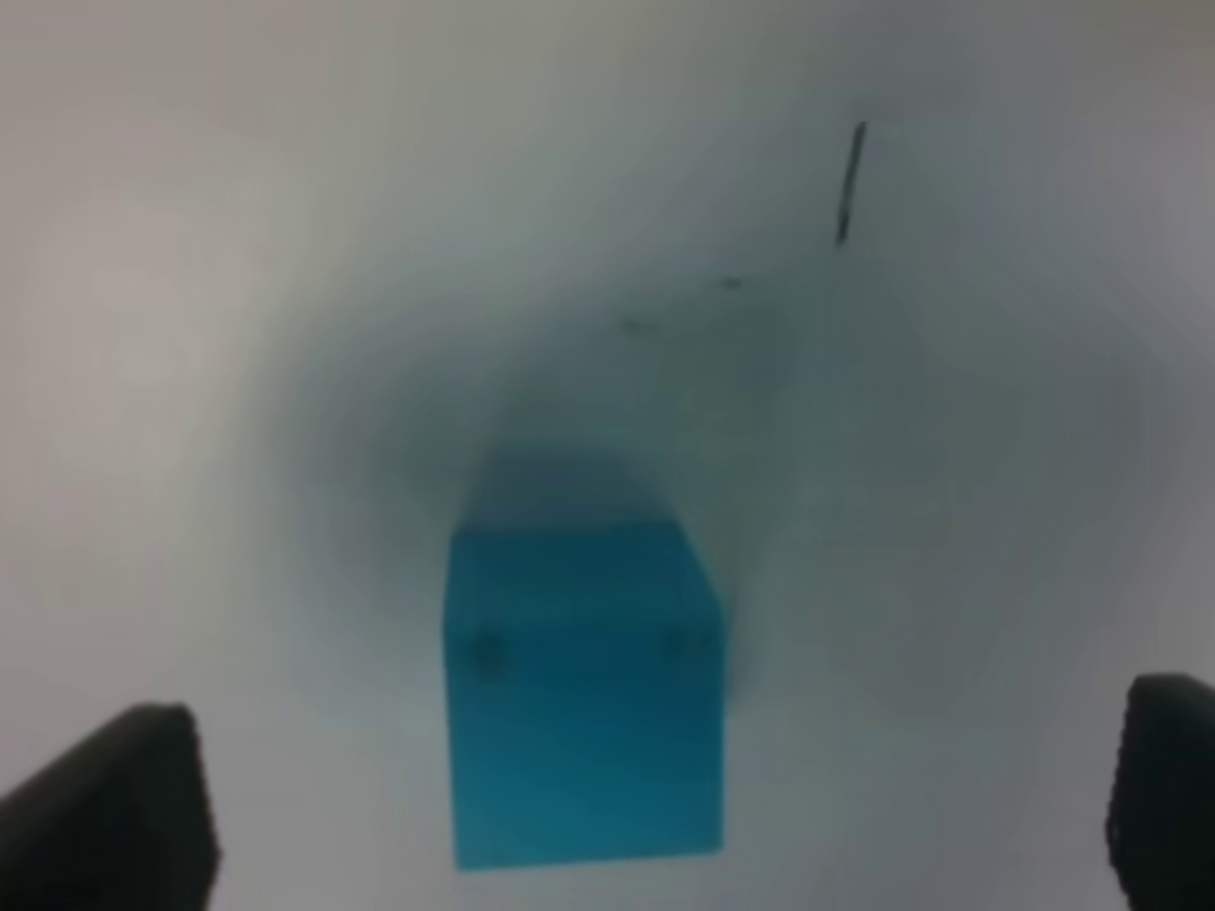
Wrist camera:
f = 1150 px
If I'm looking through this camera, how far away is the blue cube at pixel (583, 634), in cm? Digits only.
15.7
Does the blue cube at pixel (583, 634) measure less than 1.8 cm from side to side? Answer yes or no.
no
